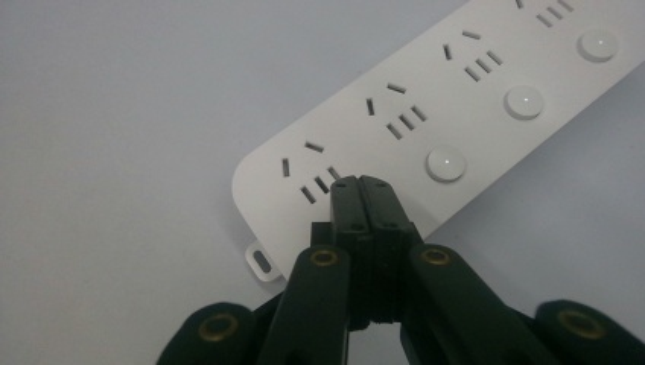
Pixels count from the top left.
How far into the scene is the spot at pixel 85,241, counting from the camera? A rough figure will do. Answer: Approx. 6 inches.
Is the spot at pixel 533,131 located more distant from the camera compared to the spot at pixel 277,19? (Y/N) Answer: N.
What's the distance to the spot at pixel 219,177 from the camera position? A rough figure will do. Answer: Approx. 6 inches.
Estimate, in the real 3D scene, the distance from the spot at pixel 204,105 to the spot at pixel 545,336. A rough figure will do. Answer: Approx. 7 inches.
the spot at pixel 204,105 or the spot at pixel 545,336 nearer to camera Answer: The spot at pixel 545,336.
Let me check the distance from the spot at pixel 277,19 to the spot at pixel 85,241. A rough figure will do. Answer: Approx. 6 inches.
